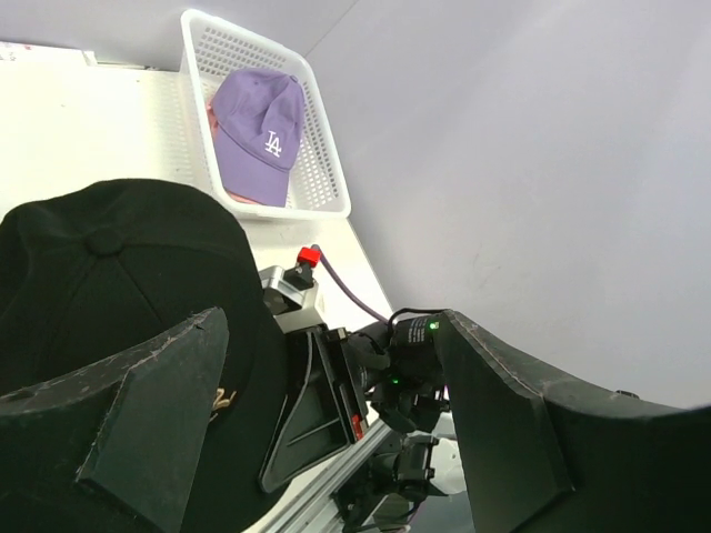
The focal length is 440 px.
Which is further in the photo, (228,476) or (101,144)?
(101,144)

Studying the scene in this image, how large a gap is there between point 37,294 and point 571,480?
0.224 meters

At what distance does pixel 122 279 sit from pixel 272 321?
0.149 meters

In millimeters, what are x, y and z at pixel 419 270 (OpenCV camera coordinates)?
(151, -1, 912)

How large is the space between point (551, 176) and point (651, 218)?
157 millimetres

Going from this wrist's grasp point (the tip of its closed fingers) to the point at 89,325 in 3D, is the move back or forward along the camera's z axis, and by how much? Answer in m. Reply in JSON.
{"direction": "forward", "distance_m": 0.057}

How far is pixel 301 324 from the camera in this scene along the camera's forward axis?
37.0 cm

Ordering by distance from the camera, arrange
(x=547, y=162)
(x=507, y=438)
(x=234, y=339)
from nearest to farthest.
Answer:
(x=507, y=438) → (x=234, y=339) → (x=547, y=162)

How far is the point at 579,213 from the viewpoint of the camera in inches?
27.60

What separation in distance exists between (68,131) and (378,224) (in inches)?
22.79

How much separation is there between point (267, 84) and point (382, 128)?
25.1 cm

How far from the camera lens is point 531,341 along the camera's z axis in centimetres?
80.4

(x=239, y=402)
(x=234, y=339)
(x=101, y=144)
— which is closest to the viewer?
(x=234, y=339)

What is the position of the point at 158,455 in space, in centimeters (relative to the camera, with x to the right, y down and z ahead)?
(-4.2, 4.2, 9.7)

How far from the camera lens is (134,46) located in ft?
2.270

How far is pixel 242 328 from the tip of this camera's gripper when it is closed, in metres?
0.143

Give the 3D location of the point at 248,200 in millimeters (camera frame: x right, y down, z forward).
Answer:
(-161, -114, 708)

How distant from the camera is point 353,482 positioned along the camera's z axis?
694 mm

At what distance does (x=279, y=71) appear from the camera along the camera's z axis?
83.2cm

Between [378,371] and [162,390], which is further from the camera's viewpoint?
[378,371]

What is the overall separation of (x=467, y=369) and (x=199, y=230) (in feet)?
0.625

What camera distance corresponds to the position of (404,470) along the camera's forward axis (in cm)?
64.8

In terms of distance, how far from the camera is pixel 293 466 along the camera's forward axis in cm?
31.9

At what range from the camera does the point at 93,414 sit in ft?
0.240

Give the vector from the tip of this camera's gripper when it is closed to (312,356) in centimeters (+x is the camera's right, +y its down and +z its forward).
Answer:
(-2.2, 5.2, 20.1)

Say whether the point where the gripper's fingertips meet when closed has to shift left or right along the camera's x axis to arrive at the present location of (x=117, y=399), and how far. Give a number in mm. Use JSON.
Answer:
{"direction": "left", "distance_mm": 37}
